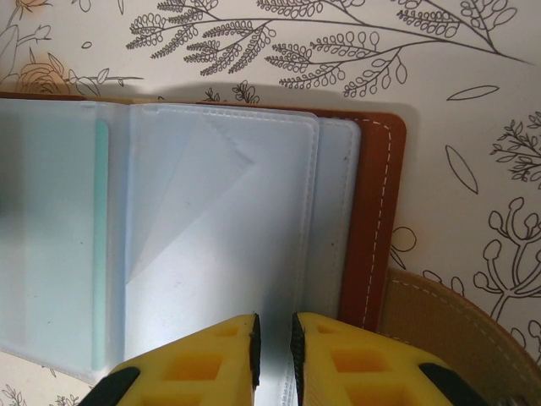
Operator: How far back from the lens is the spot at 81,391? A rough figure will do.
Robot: About 0.13 metres.
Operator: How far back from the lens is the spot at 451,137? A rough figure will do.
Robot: About 0.08 metres.
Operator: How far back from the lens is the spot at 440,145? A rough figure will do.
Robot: About 0.08 metres.
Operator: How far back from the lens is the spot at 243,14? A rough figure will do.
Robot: About 0.09 metres.
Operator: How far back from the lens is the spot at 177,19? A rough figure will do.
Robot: About 0.10 metres.
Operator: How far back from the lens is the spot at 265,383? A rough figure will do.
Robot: About 0.10 metres.
